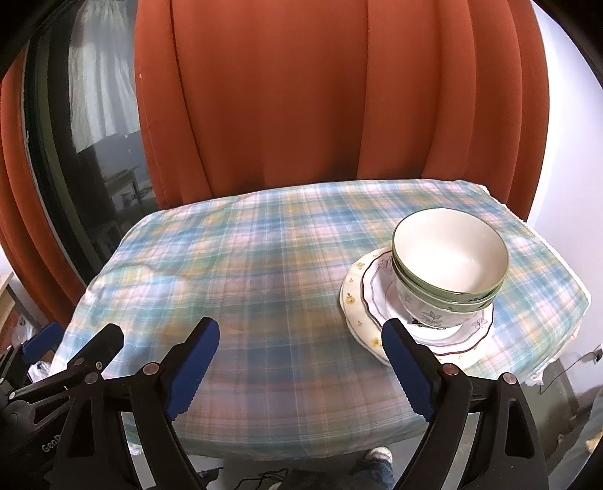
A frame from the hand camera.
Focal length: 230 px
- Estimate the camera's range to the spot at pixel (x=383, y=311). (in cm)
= 24.0
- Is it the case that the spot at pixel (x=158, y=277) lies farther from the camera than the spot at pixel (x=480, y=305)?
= Yes
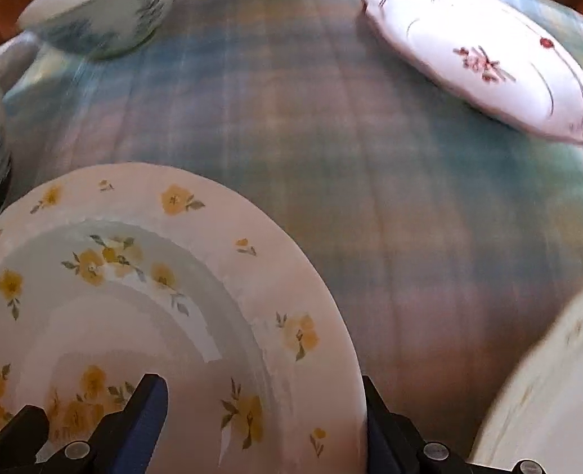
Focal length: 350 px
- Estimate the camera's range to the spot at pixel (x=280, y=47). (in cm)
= 20.5
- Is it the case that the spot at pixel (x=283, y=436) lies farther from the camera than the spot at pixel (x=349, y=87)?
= No
